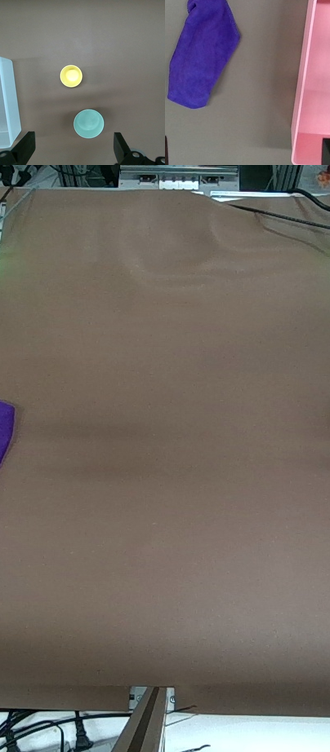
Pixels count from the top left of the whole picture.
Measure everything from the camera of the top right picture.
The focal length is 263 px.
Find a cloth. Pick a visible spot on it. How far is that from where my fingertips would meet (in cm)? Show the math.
Where the fingertips would meet: at (247, 143), depth ≈ 16.4 cm
Cloth: at (203, 57), depth ≈ 51.3 cm
Ahead = object depth − fingertip depth = 51.3 − 16.4 = 34.9 cm
Right of the fingertips ≈ -11.0 cm
Down from the fingertips ≈ -4.0 cm
Total distance = √(ahead² + right² + down²) = √(34.9² + (-11.0)² + (-4.0)²) = 36.8 cm
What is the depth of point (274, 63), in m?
0.541
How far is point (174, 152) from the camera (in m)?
0.594
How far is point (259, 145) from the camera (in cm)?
59.1
